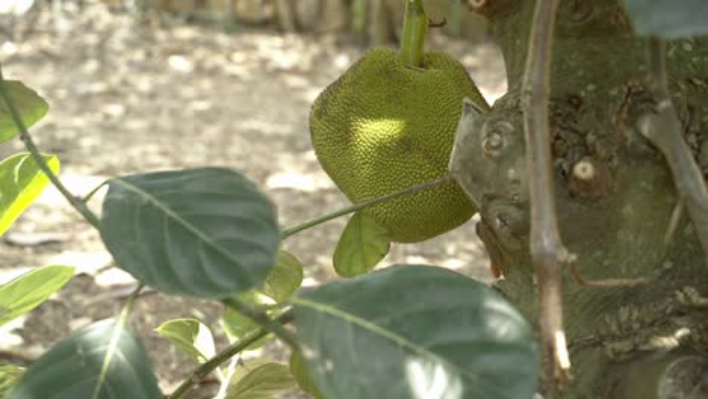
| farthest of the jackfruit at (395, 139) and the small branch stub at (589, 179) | jackfruit |
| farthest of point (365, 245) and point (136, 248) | point (365, 245) |
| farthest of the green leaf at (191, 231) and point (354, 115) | point (354, 115) |
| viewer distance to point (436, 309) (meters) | 1.1 |
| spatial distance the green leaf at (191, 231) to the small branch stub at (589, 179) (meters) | 0.4 |
